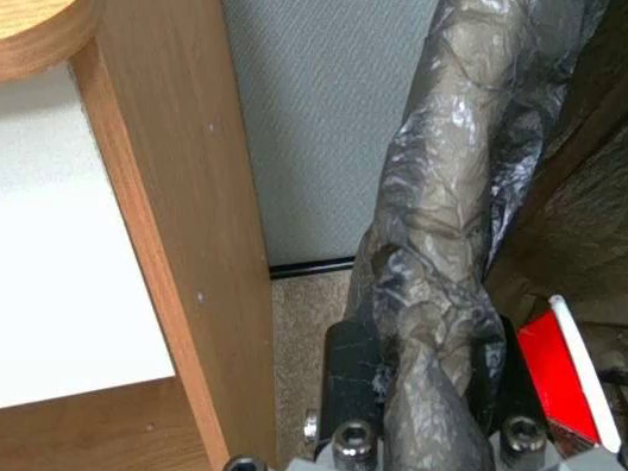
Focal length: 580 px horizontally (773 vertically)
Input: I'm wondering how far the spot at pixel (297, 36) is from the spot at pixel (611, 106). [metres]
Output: about 0.434 metres
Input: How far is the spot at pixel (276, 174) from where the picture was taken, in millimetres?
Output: about 689 millimetres
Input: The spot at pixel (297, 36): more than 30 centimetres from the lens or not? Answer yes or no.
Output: yes
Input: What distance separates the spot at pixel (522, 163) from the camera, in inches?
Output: about 5.5 inches
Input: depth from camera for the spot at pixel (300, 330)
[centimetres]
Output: about 69.3 centimetres
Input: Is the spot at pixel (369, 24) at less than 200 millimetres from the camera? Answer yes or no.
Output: no
